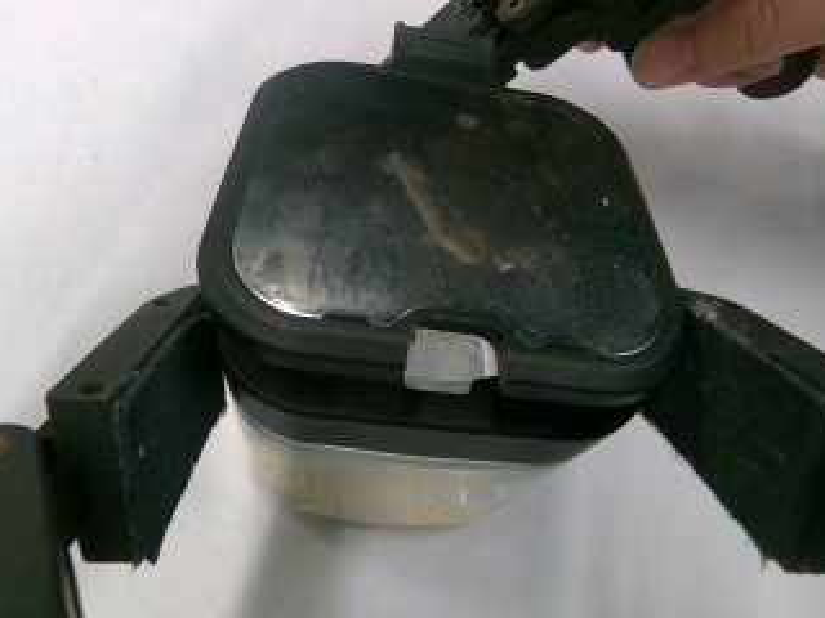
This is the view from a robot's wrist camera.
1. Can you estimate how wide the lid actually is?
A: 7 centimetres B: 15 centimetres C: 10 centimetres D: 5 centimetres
A
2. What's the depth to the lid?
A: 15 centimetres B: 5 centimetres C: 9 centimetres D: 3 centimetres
C
